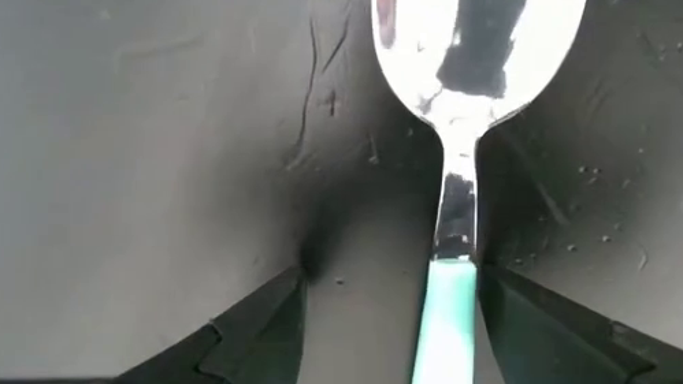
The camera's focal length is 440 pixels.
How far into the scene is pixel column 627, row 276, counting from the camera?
0.099 m
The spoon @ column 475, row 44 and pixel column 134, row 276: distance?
0.101 m
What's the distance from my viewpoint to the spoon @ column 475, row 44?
0.085 m
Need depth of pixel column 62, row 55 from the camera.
0.104 m
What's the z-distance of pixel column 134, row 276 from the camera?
0.118 m
